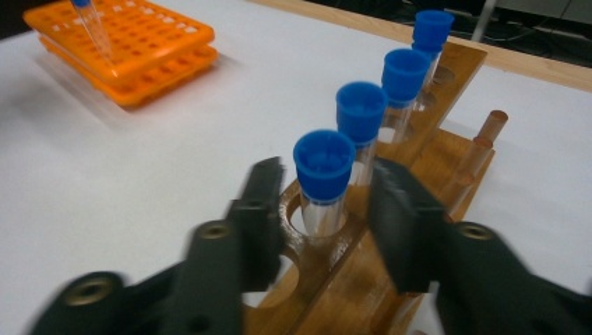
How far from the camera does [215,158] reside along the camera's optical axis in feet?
0.85

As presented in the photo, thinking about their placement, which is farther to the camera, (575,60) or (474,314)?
(575,60)

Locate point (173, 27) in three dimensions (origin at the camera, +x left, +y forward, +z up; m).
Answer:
(0.135, 0.335, 0.155)

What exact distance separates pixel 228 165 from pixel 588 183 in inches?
10.76

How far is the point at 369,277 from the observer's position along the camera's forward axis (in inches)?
6.65

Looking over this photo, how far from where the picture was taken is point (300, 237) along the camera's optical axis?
0.09 metres

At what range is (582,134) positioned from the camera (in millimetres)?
257

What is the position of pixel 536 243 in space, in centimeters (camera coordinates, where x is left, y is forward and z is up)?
(-15.4, 19.2, -4.9)

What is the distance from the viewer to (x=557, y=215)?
0.672 ft

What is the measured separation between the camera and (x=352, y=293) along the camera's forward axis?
0.16m

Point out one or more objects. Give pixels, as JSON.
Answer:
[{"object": "wooden rack", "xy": [420, 159]}]

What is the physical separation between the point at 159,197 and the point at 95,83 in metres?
0.17

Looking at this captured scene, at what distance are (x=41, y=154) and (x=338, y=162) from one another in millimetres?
314

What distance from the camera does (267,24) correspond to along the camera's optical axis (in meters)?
0.44

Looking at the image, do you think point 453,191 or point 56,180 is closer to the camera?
point 453,191

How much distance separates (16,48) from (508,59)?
66.4 cm

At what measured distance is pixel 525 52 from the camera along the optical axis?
1.53m

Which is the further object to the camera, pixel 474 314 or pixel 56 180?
pixel 56 180
